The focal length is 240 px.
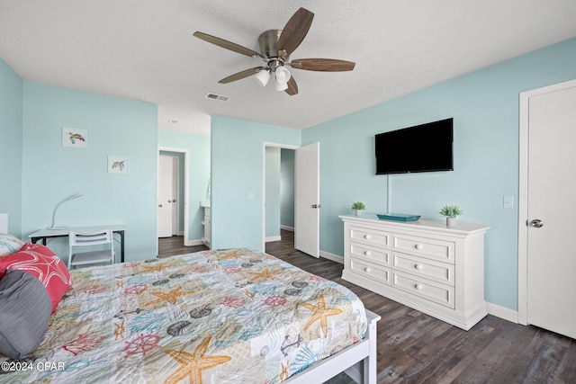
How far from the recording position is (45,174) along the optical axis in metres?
2.96

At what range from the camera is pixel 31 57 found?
2312 mm

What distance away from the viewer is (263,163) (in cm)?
455

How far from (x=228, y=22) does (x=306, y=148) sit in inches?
117

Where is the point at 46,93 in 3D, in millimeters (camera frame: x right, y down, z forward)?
(-2932, -1190, 2953)

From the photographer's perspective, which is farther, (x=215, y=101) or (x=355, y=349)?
(x=215, y=101)

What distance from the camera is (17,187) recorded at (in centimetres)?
274

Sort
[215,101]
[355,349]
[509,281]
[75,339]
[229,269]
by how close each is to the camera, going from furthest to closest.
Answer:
1. [215,101]
2. [509,281]
3. [229,269]
4. [355,349]
5. [75,339]

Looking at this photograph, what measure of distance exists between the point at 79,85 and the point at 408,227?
166 inches

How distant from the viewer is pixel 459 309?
2.28 m

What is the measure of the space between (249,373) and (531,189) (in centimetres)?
280

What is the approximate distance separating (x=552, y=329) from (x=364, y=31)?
9.85 feet

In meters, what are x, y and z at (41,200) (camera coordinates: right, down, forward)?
(-2.98, 0.11, 2.95)

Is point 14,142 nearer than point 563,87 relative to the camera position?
No

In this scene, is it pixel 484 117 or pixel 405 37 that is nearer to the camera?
pixel 405 37

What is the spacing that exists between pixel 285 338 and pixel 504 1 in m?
2.48

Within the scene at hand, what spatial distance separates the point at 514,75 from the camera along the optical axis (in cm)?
232

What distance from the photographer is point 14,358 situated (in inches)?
34.6

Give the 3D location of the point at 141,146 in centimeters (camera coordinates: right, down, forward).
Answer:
(-210, -66, 350)

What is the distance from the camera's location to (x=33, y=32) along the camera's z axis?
1945mm

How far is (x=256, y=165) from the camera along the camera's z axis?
177 inches

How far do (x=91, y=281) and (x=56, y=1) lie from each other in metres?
1.88

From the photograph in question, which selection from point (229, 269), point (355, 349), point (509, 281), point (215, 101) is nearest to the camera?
point (355, 349)
